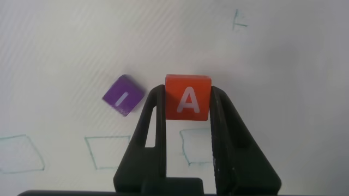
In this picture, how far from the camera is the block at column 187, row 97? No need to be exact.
5 in
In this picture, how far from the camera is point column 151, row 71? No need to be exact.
7 in
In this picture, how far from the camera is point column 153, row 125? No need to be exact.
8 in
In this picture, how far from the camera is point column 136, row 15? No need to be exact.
6 in
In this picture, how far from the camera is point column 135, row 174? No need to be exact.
3 in
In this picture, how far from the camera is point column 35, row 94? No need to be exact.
7 in
